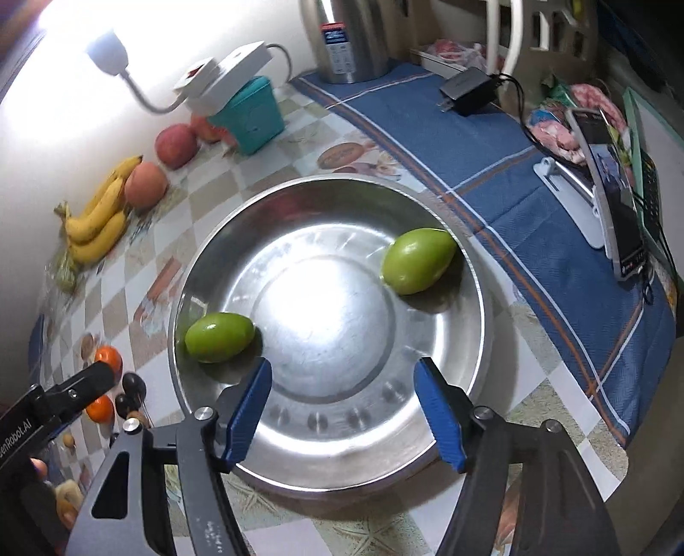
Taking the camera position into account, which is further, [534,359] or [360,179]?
[360,179]

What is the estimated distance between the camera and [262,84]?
0.222m

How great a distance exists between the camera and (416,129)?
0.820 ft

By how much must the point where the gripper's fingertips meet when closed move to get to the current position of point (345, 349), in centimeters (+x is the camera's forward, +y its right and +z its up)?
(5.2, 0.2, -0.2)

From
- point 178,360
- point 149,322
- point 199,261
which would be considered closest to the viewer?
point 178,360

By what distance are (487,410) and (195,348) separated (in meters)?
0.185

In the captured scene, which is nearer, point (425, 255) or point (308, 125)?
point (425, 255)

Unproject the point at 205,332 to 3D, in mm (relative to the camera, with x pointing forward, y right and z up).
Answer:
(172, -99, -28)

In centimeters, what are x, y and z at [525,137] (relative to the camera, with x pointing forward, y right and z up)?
(22.1, 22.9, 19.4)

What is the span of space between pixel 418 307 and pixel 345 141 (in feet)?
0.665

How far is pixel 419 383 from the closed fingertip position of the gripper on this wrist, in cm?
4.1

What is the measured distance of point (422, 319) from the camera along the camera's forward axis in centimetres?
17.6

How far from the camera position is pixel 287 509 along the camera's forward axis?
142 mm

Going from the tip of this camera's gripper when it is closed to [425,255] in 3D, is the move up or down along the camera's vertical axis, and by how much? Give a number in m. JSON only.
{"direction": "up", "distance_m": 0.060}

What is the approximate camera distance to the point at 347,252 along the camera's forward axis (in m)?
0.208

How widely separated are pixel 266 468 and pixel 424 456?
9.9cm

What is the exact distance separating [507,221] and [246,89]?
0.998ft

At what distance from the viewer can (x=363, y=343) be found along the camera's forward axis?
180mm

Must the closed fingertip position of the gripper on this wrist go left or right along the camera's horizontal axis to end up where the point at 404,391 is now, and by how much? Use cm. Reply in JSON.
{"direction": "right", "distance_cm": 4.1}

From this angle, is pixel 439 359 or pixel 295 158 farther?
pixel 295 158

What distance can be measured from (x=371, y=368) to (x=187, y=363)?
0.141m

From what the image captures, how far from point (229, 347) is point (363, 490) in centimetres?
13.0

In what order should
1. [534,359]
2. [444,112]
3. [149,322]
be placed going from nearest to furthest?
1. [534,359]
2. [149,322]
3. [444,112]

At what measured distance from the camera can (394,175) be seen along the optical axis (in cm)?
22.7

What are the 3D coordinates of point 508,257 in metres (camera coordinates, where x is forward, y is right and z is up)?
(0.177, 0.134, 0.029)

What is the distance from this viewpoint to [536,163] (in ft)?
0.674

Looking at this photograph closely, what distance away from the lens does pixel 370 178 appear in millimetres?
189
